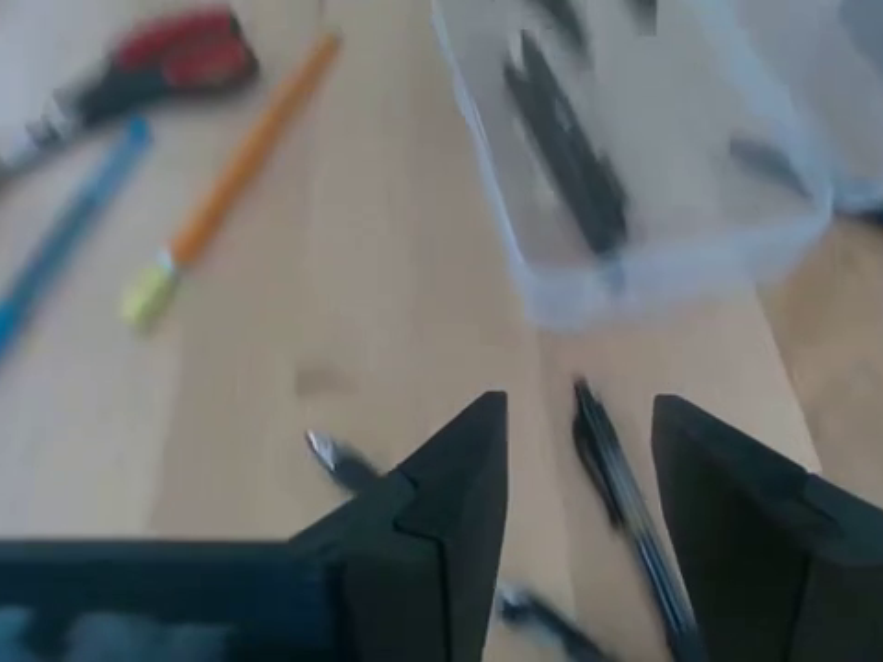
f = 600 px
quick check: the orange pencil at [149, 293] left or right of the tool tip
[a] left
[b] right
[a] left
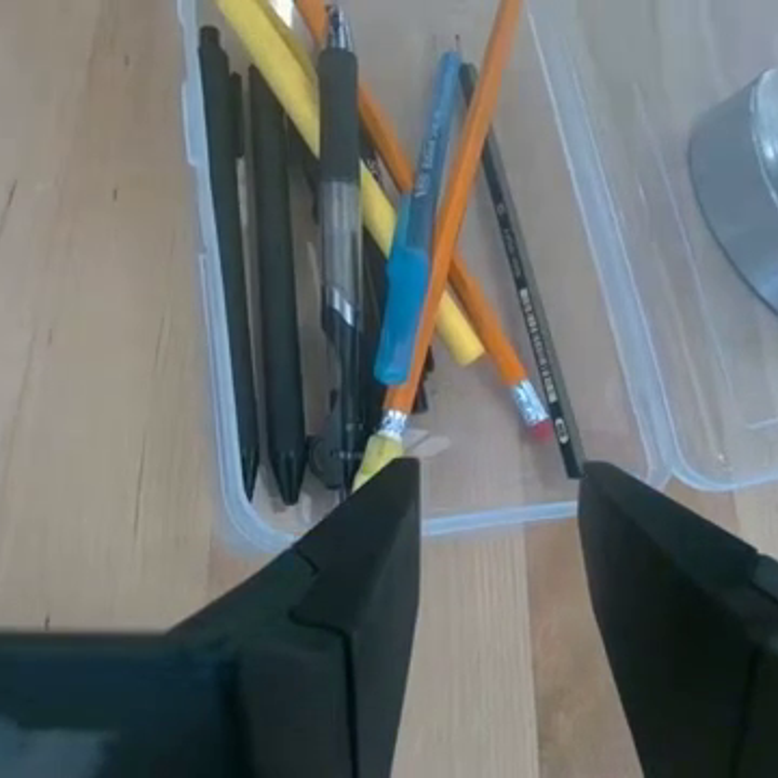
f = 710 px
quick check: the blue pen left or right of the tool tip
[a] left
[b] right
[a] left
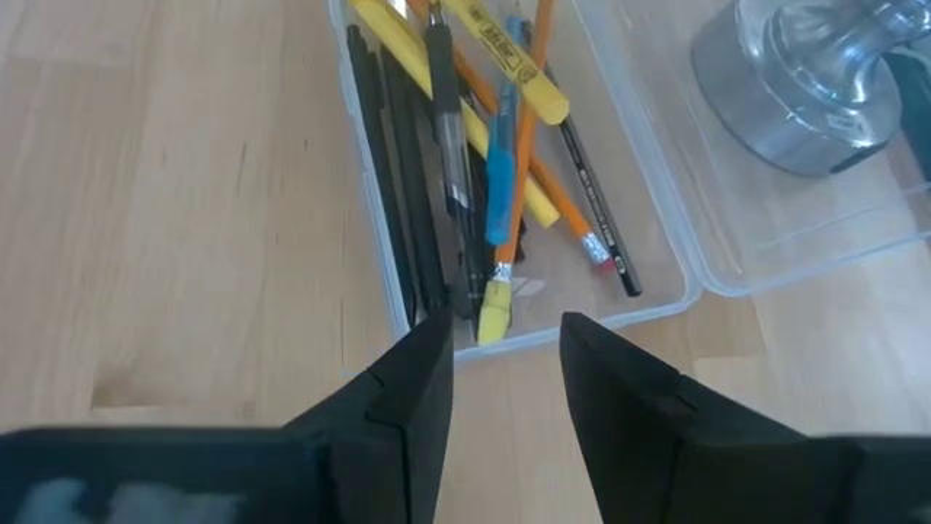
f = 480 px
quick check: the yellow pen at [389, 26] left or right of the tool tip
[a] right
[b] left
[b] left
